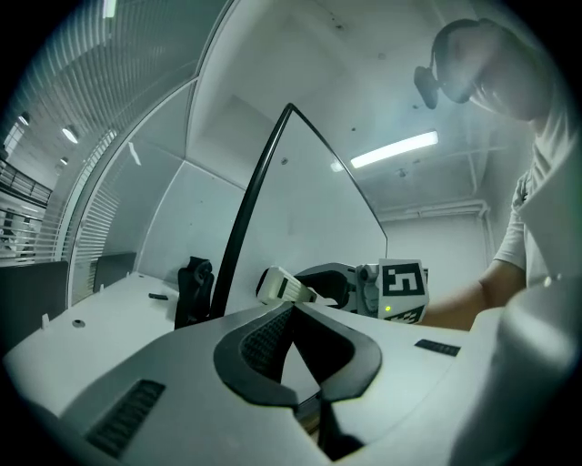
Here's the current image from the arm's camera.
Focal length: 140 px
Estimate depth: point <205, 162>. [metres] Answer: Its depth is about 1.704 metres.
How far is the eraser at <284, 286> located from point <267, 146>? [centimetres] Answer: Just about 26.9 centimetres.
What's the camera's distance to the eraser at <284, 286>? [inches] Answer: The depth is 7.7 inches.
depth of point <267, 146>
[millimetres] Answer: 257 millimetres or so.
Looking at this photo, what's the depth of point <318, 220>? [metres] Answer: It's about 0.357 metres away.
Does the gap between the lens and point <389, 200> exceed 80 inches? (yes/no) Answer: yes
